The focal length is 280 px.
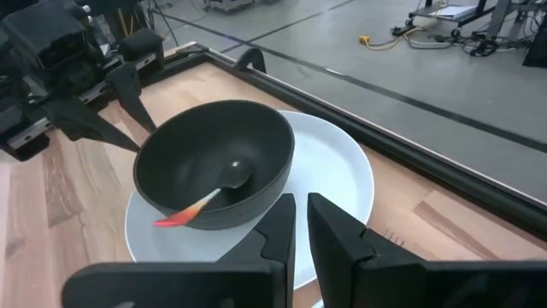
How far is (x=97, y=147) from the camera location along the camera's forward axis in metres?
0.443

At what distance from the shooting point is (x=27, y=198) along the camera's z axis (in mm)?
371

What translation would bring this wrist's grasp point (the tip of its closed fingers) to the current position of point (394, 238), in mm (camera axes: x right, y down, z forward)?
(101, 58, 147)

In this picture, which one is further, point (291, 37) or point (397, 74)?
point (291, 37)

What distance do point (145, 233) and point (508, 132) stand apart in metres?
1.907

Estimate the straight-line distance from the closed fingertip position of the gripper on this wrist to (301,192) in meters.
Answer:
0.200

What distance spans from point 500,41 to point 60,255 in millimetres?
3081

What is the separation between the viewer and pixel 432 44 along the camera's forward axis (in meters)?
2.481

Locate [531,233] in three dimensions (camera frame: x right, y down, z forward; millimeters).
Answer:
(223, 68, 239)

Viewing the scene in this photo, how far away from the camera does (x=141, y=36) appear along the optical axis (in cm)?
31.0

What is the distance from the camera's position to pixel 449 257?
23.6 centimetres

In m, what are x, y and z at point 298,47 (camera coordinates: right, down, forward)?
(0.257, -1.125, 2.890)

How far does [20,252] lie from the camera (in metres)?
0.304

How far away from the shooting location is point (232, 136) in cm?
33.8

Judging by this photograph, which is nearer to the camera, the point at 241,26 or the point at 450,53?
the point at 450,53

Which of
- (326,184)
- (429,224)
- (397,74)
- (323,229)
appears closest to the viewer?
(323,229)

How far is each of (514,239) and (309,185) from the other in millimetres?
188

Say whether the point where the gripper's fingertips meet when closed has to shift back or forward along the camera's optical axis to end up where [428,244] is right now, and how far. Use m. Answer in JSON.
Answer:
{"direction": "forward", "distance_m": 0.138}

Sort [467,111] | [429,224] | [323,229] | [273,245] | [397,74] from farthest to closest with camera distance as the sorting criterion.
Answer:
[397,74] > [467,111] > [429,224] > [323,229] > [273,245]

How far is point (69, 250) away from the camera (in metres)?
0.297

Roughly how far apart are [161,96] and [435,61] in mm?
2400

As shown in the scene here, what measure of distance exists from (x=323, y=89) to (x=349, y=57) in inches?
23.90

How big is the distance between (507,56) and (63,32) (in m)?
2.837

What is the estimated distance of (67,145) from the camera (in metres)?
0.458

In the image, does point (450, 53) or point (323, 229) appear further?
point (450, 53)

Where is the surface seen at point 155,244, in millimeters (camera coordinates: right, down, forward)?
(-117, 87, 272)

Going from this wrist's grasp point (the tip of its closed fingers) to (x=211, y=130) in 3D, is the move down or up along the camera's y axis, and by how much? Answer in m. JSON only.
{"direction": "up", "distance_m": 0.049}
